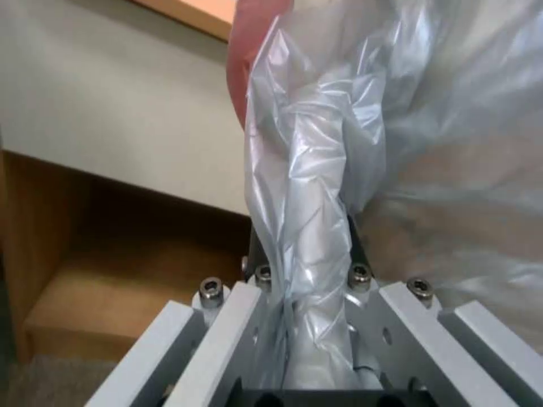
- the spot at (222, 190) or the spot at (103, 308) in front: the spot at (222, 190)
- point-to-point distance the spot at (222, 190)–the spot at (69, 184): 300 mm
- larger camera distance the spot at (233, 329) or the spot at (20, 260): the spot at (20, 260)
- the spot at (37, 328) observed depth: 391 mm
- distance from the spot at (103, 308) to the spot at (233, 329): 452 mm
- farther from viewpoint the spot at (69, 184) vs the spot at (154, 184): the spot at (69, 184)
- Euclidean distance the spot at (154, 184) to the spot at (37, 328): 264 mm
